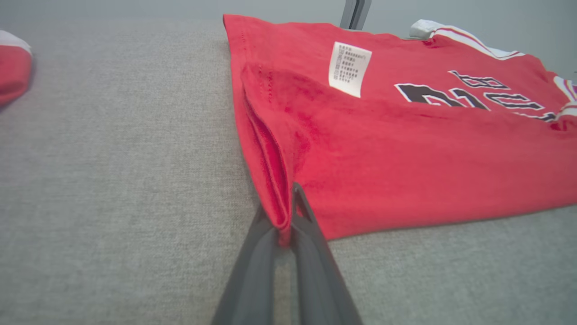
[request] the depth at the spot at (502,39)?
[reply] It's about 70.0 cm away.
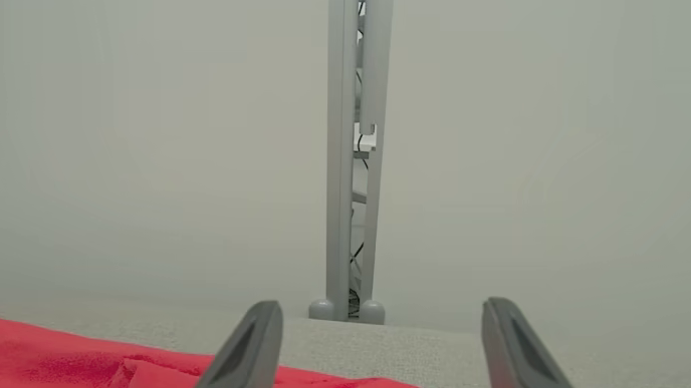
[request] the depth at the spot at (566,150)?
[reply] It's about 66.3 cm away.
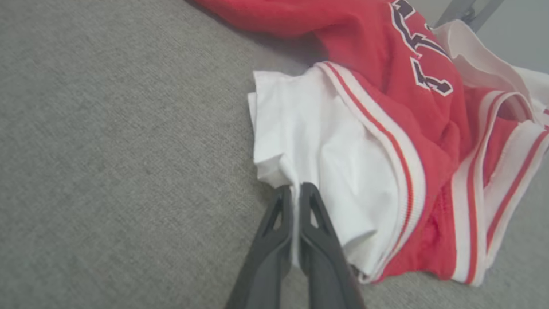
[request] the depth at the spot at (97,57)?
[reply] It's about 16.0 cm away.
